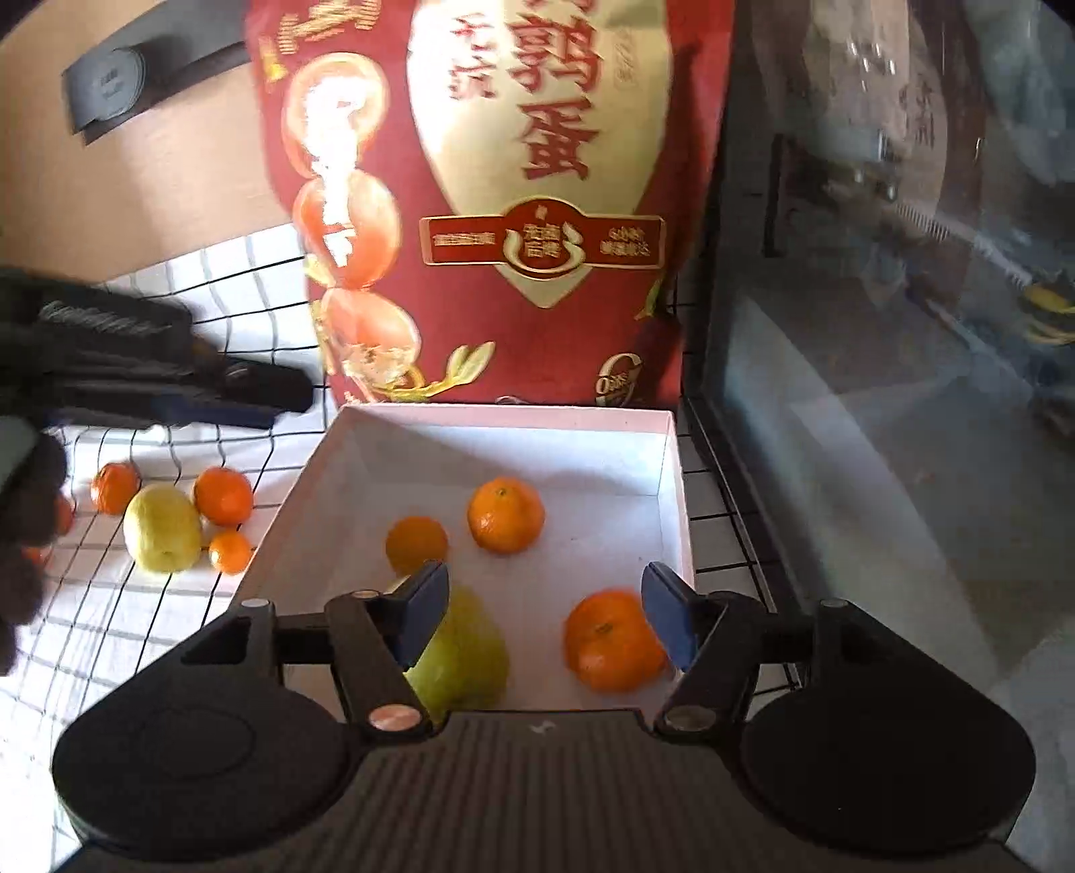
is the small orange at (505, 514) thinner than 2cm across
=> Nope.
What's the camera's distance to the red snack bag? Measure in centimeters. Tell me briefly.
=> Depth: 20.9cm.
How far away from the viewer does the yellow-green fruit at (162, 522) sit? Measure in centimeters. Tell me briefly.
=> Somewhere near 24.8cm.
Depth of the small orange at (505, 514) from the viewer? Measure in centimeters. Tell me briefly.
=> Depth: 26.4cm.
